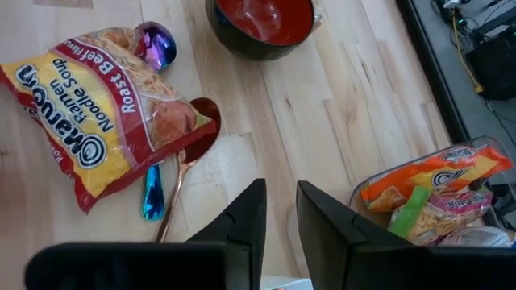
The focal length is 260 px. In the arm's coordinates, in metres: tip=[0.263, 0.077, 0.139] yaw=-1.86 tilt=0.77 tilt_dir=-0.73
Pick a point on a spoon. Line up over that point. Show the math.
Spoon: at (190, 154)
Where the gripper would land: (205, 213)
Error right in the image ~ -0.020 m
Error up in the image ~ 0.053 m
Image right, in the arm's axes = (cos(yaw), sin(yaw)) = (cos(-1.86), sin(-1.86)) = (-0.285, -0.958)
Image up, in the arm's axes = (-sin(yaw), cos(yaw)) = (0.958, -0.285)
Move = error right * image right + error up * image up = -0.020 * (-0.285, -0.958) + 0.053 * (0.958, -0.285) = (0.056, 0.004) m
New position = tip + move = (0.263, 0.077) + (0.056, 0.004) = (0.319, 0.081) m
Length of the move = sqrt(0.056**2 + 0.004**2) = 0.056 m
Already lined up (within 0.02 m)? 0.056 >= 0.02, so no
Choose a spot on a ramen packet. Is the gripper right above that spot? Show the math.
Ramen packet: at (117, 120)
Where the gripper would land: (205, 213)
Error right in the image ~ -0.080 m
Error up in the image ~ 0.059 m
Image right, in the arm's axes = (cos(yaw), sin(yaw)) = (cos(-1.86), sin(-1.86)) = (-0.285, -0.958)
Image up, in the arm's axes = (-sin(yaw), cos(yaw)) = (0.958, -0.285)
Move = error right * image right + error up * image up = -0.080 * (-0.285, -0.958) + 0.059 * (0.958, -0.285) = (0.079, 0.060) m
New position = tip + move = (0.263, 0.077) + (0.079, 0.060) = (0.342, 0.137) m
Length of the move = sqrt(0.079**2 + 0.060**2) = 0.099 m
Lined up (within 0.02 m)? 0.099 >= 0.02, so no
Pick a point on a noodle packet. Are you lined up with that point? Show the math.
Noodle packet: at (432, 214)
Where the gripper would land: (205, 213)
Error right in the image ~ 0.202 m
Error up in the image ~ 0.000 m
Image right, in the arm's axes = (cos(yaw), sin(yaw)) = (cos(-1.86), sin(-1.86)) = (-0.285, -0.958)
Image up, in the arm's axes = (-sin(yaw), cos(yaw)) = (0.958, -0.285)
Move = error right * image right + error up * image up = 0.202 * (-0.285, -0.958) + 0.000 * (0.958, -0.285) = (-0.058, -0.194) m
New position = tip + move = (0.263, 0.077) + (-0.058, -0.194) = (0.205, -0.117) m
Length of the move = sqrt((-0.058)**2 + (-0.194)**2) = 0.202 m
Lined up (within 0.02 m)? 0.202 >= 0.02, so no
